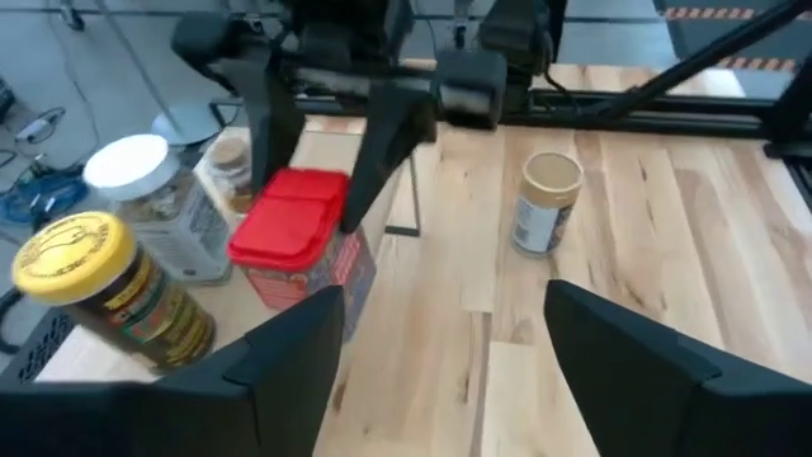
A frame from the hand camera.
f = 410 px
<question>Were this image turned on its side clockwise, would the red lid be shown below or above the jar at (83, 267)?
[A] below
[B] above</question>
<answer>[A] below</answer>
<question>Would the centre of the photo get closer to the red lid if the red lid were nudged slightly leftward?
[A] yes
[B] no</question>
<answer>[B] no</answer>
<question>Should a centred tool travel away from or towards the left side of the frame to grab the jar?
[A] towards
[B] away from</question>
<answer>[A] towards</answer>
